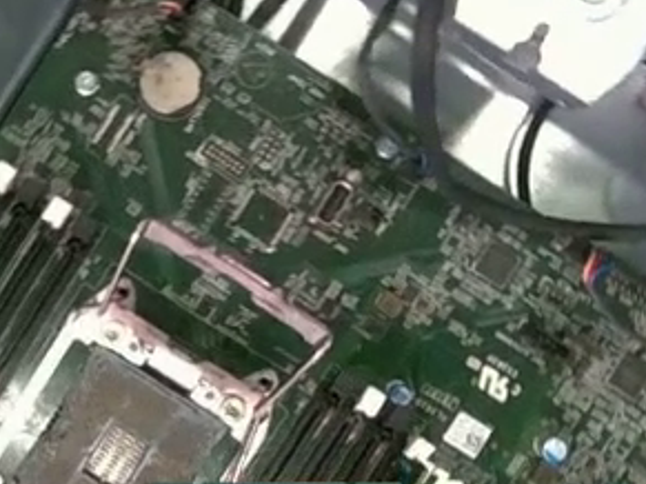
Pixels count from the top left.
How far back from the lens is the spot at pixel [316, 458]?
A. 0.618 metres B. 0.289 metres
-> B
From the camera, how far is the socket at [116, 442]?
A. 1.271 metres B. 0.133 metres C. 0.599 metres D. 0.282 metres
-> D
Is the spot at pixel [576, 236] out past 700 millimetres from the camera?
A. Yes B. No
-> B
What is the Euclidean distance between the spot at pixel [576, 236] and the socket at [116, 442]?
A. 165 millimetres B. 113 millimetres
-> A
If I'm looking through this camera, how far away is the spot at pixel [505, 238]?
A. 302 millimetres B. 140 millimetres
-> A
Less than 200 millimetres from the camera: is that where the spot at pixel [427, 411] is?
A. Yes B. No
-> B
